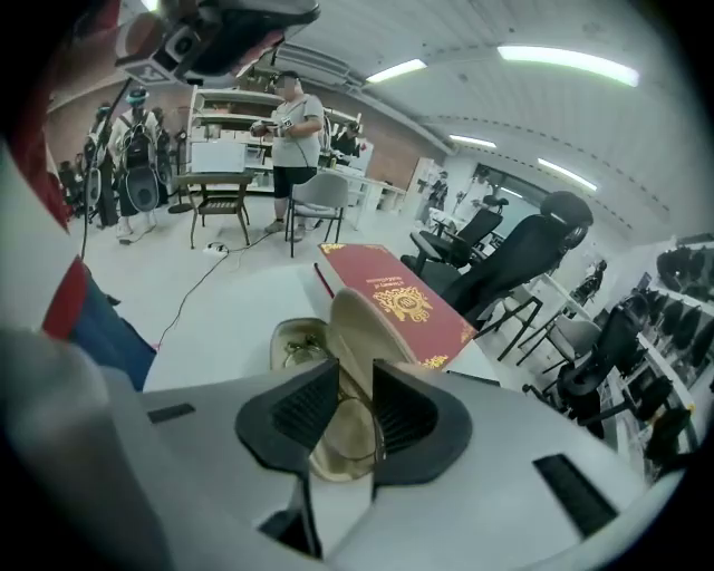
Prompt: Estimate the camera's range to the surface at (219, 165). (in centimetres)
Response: The camera is 99.0 cm from the surface at (219, 165).

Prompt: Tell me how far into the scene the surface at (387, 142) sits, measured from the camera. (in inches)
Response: Looks like 141.8 in.

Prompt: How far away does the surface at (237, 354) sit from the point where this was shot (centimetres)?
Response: About 15.8 cm.

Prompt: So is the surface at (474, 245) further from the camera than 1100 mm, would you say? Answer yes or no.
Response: yes

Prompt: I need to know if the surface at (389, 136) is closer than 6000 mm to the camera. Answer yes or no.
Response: yes

